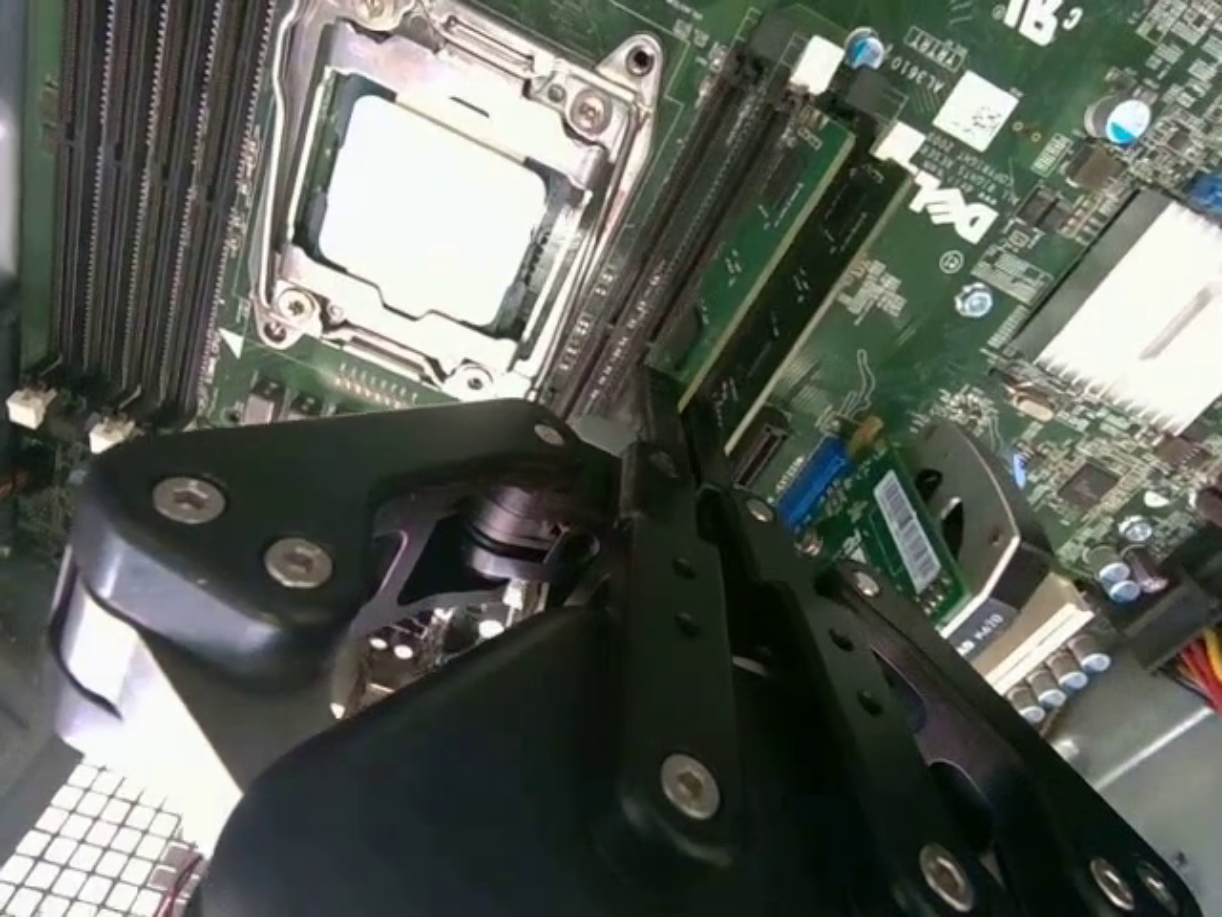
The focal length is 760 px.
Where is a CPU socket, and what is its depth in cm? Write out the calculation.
Pixel: (468, 163)
Endpoints: (295, 156), (613, 230)
Size in the image = √((613 - 295)² + (230 - 156)²) = 326 px
Real size ≈ 7.1 cm
Depth = focal length × real size / size in the image = 760 × 7.1 / 326 = 16.6 cm
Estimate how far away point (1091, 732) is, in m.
0.233
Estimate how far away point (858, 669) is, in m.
0.091
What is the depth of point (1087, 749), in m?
0.233
